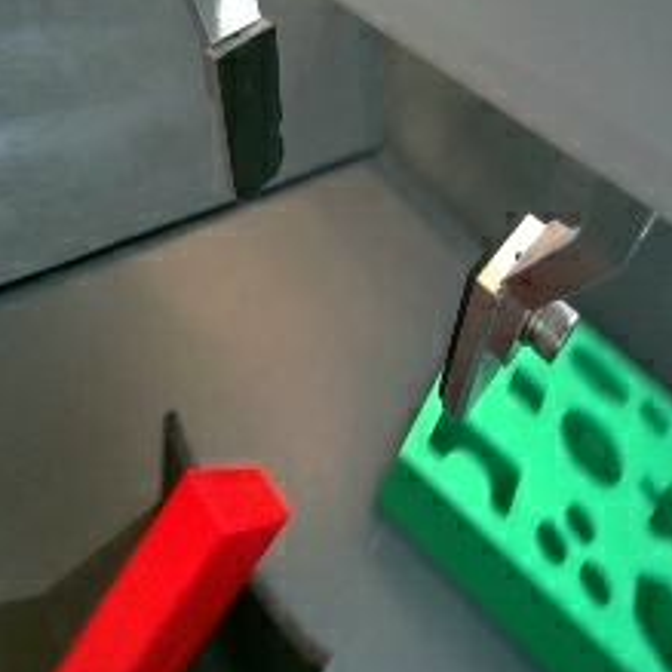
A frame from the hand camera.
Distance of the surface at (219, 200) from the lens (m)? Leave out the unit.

0.447

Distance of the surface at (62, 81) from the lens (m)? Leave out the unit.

0.359

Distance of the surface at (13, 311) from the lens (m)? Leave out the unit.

0.327

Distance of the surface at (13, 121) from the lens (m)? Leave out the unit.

0.335

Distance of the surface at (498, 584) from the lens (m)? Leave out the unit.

0.306

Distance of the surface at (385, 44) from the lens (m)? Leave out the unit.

0.589

